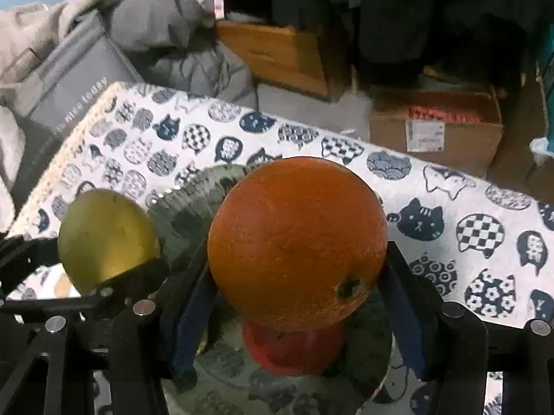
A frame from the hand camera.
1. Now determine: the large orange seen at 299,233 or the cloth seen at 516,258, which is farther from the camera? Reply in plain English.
Between the large orange seen at 299,233 and the cloth seen at 516,258, the one lying at greater depth is the cloth.
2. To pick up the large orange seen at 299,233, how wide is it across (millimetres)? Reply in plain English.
From the image, the width of the large orange seen at 299,233 is estimated at 53 millimetres.
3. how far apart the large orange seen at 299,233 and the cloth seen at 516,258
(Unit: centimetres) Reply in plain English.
The cloth seen at 516,258 lies at a distance from the large orange seen at 299,233 of about 20 centimetres.
